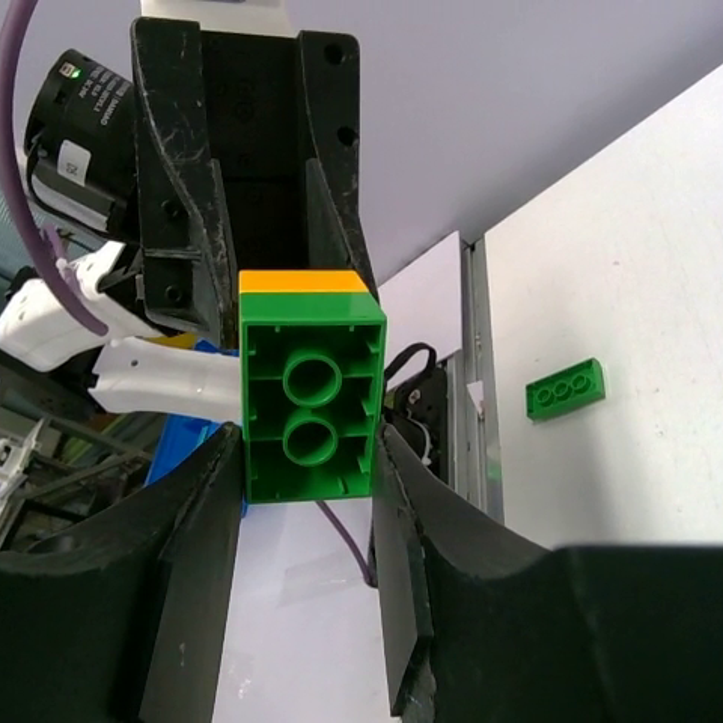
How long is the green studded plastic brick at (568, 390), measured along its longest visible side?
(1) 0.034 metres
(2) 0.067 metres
(2) 0.067 metres
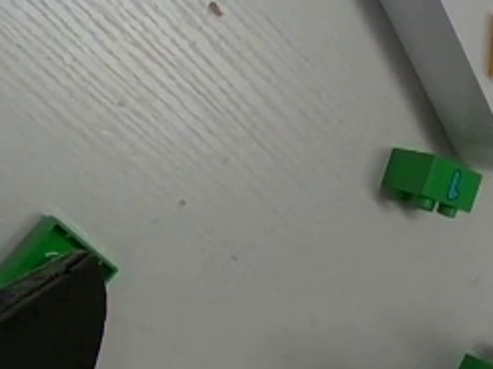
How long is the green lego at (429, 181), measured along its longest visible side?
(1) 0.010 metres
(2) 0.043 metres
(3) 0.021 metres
(2) 0.043 metres
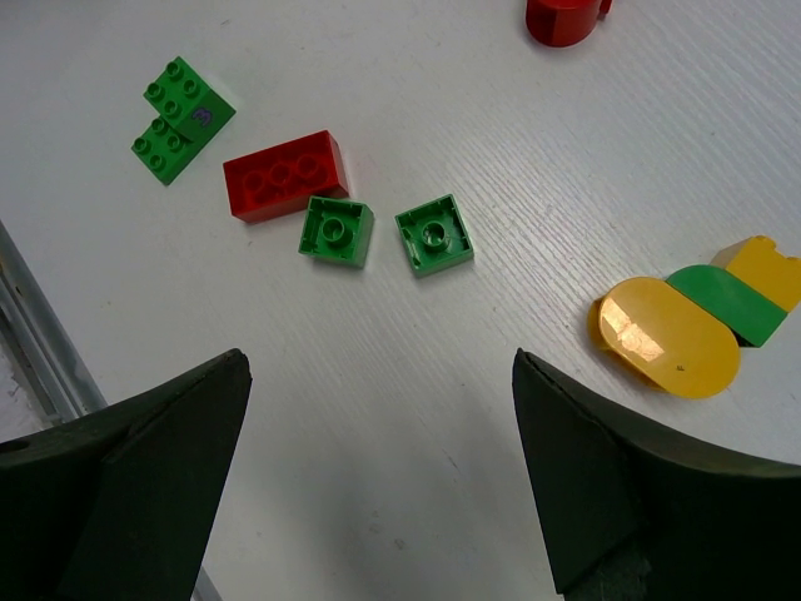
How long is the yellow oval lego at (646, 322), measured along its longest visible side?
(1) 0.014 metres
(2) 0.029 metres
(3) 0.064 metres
(3) 0.064 metres
